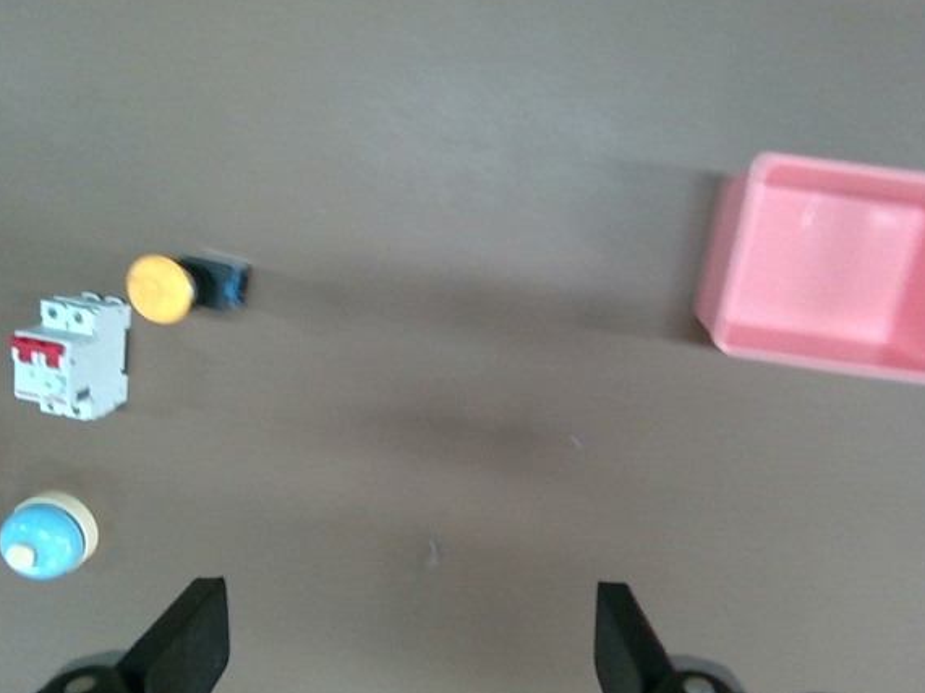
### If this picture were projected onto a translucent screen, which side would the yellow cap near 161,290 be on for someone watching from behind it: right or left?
right

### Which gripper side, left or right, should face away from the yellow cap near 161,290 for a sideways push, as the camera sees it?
right

